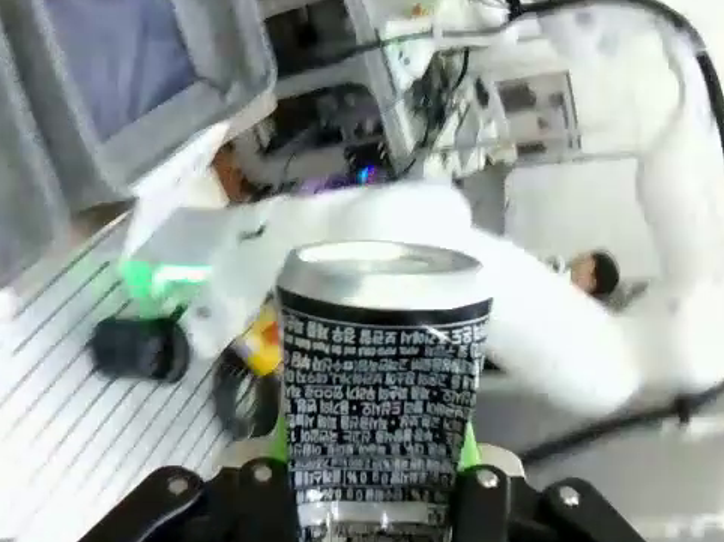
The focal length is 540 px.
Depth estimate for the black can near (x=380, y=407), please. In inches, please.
4 inches
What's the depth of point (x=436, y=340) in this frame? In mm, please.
104 millimetres
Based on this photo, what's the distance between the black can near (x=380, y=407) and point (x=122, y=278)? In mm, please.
606 millimetres
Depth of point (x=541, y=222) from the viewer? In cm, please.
311 centimetres
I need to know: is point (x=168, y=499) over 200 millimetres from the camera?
No
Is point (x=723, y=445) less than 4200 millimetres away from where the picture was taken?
Yes
